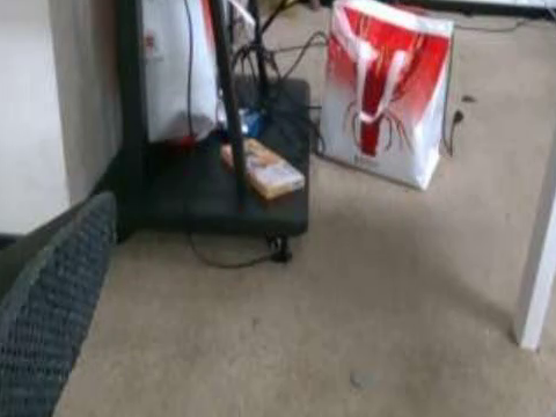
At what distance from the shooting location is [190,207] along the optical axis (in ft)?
3.52

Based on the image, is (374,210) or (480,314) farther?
(374,210)

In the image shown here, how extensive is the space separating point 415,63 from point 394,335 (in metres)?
0.53

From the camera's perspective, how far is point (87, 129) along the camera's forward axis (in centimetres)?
105.6

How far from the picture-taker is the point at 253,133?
4.291 ft

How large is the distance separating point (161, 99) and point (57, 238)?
1.06 metres

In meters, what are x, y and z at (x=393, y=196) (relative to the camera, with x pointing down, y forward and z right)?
(-0.020, 1.321, 0.274)

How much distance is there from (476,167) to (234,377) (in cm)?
89.7

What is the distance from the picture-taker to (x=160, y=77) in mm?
1110

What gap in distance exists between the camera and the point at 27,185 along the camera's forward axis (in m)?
0.98

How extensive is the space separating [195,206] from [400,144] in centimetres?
52.8

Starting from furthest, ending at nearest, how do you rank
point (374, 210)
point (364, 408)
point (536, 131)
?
point (536, 131) > point (374, 210) > point (364, 408)

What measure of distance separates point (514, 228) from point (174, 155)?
0.76 meters

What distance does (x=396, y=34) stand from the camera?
1283mm

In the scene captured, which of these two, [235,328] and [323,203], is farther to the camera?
[323,203]

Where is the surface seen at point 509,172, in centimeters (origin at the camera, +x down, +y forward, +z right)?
(-7.1, 146.0, 61.2)

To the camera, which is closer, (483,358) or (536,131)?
(483,358)

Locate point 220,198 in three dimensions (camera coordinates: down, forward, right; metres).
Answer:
(-0.013, 1.107, -0.111)

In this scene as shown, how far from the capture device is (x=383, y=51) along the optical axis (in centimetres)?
128.9

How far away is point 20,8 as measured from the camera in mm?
874

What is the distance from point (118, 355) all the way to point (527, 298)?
653 mm

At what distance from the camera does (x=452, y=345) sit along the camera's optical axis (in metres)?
0.94

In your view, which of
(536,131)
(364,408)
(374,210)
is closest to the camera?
(364,408)
